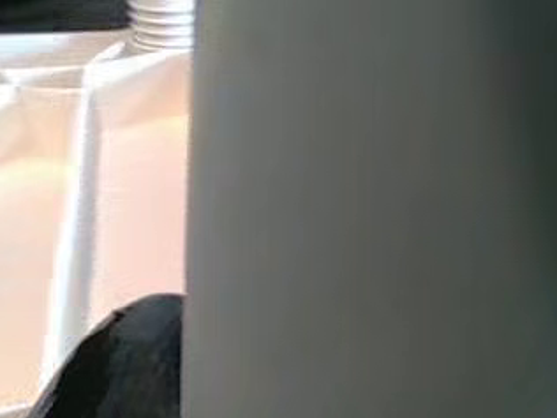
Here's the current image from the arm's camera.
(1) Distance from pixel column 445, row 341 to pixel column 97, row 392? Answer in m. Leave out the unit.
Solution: 0.035
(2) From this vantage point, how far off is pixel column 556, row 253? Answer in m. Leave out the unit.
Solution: 0.047
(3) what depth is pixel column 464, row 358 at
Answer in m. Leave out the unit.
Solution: 0.050
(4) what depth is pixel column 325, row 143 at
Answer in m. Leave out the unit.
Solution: 0.051
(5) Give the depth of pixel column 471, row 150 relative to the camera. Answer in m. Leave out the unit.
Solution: 0.047
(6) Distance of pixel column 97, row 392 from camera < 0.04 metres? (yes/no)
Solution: no
